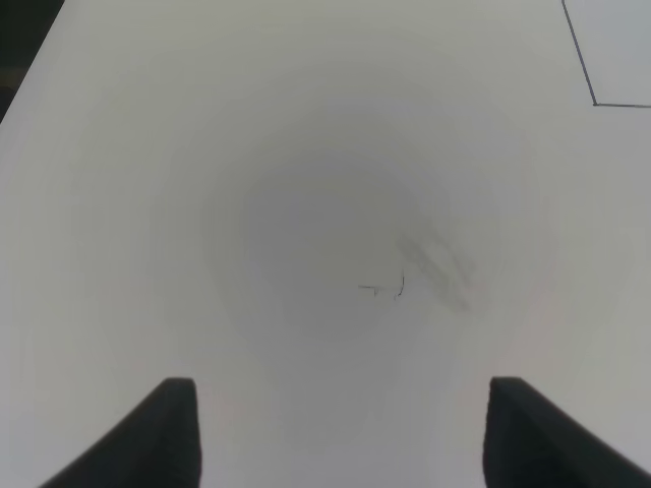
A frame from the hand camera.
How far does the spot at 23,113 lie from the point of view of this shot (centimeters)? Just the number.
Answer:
49.3
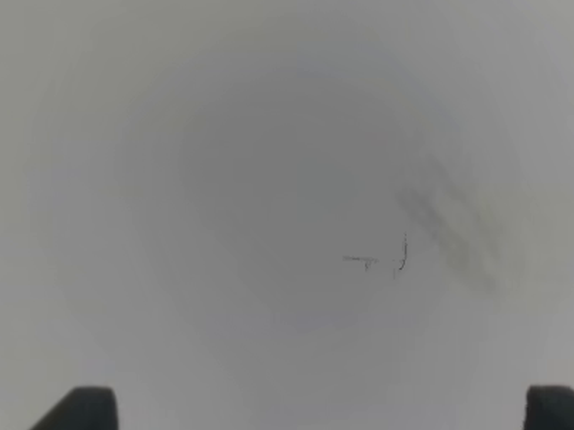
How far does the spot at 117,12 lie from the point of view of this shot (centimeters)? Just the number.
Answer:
48.8
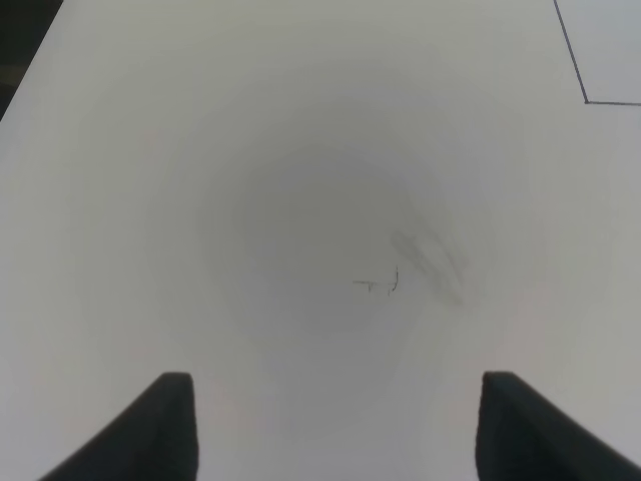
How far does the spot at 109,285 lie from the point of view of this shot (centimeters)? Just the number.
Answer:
40.0
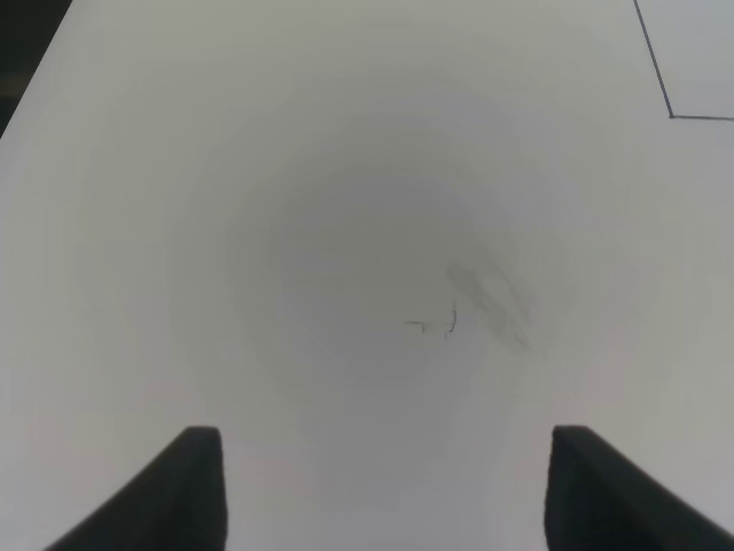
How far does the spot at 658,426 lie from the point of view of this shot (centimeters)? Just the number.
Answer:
36.1
